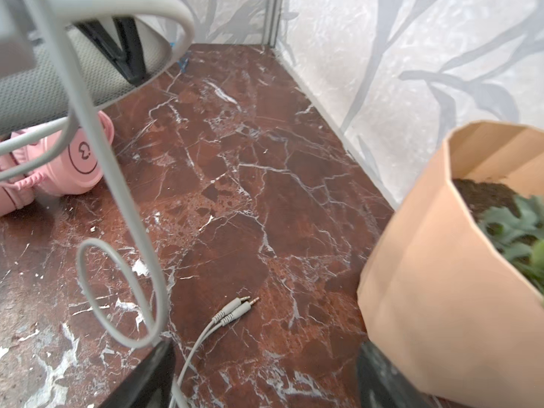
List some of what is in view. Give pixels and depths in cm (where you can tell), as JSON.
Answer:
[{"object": "white cable", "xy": [185, 370]}, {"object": "beige flower pot", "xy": [456, 293], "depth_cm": 15.6}, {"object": "pink headphones", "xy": [79, 157], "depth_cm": 28.5}]

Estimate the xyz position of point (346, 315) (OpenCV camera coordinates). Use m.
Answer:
(0.084, 0.119, 0.289)

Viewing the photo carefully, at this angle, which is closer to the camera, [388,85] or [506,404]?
[506,404]

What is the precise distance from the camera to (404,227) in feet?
0.673

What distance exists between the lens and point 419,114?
1.286ft

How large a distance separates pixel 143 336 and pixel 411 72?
479 millimetres

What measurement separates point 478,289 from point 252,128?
1.299 ft

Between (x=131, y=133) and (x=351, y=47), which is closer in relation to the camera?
(x=131, y=133)

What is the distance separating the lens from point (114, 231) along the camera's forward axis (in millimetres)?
296

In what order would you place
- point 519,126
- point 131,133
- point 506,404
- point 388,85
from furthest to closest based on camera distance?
1. point 388,85
2. point 131,133
3. point 519,126
4. point 506,404

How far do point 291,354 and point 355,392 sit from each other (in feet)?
0.225

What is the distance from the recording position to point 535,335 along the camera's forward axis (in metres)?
0.126

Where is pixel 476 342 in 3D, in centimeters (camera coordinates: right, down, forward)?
(12.3, 7.8, 15.5)

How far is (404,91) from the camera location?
408 mm

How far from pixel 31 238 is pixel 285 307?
29.5 centimetres

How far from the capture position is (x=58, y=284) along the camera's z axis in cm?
24.9

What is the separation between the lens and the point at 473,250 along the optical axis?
14.1 cm

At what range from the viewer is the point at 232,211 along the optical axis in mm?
346
